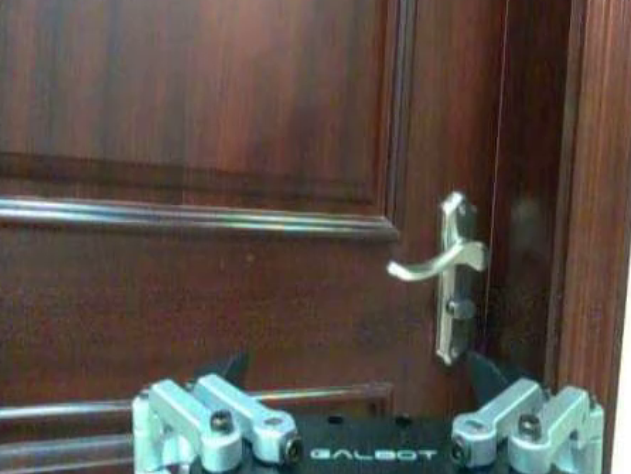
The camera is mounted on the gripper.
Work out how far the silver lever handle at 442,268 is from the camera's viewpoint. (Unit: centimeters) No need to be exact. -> 48 centimeters
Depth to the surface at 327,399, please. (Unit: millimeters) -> 510 millimeters
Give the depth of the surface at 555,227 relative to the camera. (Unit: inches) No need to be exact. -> 18 inches
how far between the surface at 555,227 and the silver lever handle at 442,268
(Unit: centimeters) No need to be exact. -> 12 centimeters
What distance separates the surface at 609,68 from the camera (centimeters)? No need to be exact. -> 43 centimeters
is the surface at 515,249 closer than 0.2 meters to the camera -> No
